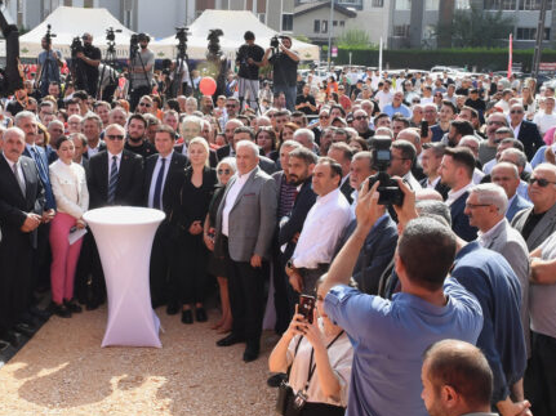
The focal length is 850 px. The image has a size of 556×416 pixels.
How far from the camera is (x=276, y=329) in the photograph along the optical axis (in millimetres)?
8344

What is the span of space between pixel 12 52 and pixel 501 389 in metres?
3.16

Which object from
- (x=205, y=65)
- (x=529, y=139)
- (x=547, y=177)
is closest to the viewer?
(x=547, y=177)

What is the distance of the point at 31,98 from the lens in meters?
14.5

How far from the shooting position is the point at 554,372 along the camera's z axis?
531 centimetres

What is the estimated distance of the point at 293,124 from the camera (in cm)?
1109

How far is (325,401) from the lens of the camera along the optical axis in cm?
404

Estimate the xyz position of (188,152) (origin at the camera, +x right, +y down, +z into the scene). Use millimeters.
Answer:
(-905, -563, 8544)

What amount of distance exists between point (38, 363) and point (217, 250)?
1.99 metres

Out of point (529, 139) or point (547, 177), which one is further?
point (529, 139)

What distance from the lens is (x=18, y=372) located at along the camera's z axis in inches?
282

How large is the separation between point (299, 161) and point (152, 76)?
1151 cm

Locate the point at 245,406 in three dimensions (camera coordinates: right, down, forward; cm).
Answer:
(-26, 157, 670)

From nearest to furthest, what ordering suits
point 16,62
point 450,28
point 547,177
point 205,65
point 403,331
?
point 403,331 < point 16,62 < point 547,177 < point 205,65 < point 450,28

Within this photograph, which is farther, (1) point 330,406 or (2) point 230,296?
(2) point 230,296

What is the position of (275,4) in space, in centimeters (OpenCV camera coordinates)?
(-22, -1231, 5165)

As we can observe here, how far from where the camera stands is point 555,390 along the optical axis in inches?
211

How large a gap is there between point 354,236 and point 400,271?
1.33ft

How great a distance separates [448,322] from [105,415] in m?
3.79

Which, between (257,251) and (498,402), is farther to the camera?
(257,251)

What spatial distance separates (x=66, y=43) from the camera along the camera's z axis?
2598 cm

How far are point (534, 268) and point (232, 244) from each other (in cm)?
322

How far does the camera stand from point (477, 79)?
32.7 m
